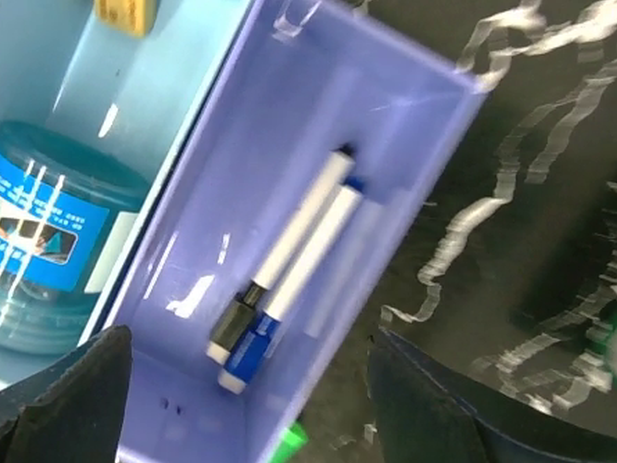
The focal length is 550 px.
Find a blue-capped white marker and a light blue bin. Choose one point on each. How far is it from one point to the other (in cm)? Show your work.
Blue-capped white marker: pixel (247, 356), depth ≈ 24.7 cm
Light blue bin: pixel (49, 68), depth ≈ 22.4 cm
Difference across the image ≈ 14.8 cm
Depth difference = 24.7 − 22.4 = 2.3 cm
Distance = √(difference across the image² + depth difference²) = √(14.8² + 2.3²) = 15.0 cm
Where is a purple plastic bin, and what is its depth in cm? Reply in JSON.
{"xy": [315, 79], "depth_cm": 23.2}
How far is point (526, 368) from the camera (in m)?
0.26
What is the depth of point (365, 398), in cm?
26.7
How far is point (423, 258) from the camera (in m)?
0.25
